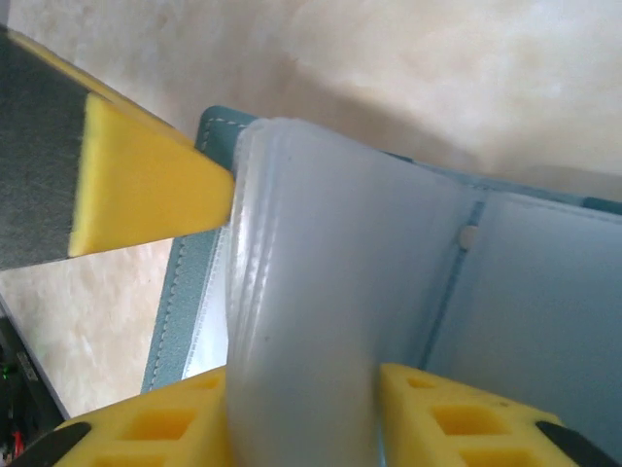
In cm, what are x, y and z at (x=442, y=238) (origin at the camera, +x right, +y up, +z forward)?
(3.3, 0.0, 9.5)

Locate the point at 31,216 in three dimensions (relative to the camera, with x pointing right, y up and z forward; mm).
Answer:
(-58, 4, 79)

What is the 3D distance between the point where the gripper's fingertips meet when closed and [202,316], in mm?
77

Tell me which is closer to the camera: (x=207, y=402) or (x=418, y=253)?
(x=207, y=402)

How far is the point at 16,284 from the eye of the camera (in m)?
0.364

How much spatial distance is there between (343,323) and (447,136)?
58 mm

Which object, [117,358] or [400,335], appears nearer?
[400,335]

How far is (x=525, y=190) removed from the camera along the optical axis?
0.089 m

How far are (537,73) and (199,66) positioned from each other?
0.478ft

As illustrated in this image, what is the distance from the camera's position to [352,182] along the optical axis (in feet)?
0.284

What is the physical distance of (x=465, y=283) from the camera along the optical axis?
0.307ft

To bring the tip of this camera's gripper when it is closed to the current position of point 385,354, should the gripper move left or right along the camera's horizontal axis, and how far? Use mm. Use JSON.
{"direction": "right", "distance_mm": 17}

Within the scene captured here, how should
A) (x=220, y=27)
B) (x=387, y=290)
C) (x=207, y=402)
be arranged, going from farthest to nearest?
(x=220, y=27), (x=387, y=290), (x=207, y=402)

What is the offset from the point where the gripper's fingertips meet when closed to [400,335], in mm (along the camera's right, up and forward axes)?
(21, 11, 1)

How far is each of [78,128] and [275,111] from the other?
3.17 inches

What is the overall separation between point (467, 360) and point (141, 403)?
73 mm

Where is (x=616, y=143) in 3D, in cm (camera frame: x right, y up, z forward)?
(6.5, 2.0, 8.0)

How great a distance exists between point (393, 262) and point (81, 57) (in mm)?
302

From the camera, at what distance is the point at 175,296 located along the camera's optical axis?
15.3 cm

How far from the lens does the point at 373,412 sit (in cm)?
8.9

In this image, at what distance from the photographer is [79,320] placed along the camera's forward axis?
0.853 feet

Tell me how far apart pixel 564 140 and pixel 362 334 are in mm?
64

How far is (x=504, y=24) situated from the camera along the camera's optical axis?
9.5cm

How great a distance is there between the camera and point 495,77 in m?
0.096

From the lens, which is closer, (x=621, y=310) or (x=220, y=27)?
(x=621, y=310)

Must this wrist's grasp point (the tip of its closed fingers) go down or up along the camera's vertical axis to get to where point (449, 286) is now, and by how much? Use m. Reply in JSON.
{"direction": "up", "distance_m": 0.023}

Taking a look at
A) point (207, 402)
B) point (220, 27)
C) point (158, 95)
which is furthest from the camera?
point (158, 95)
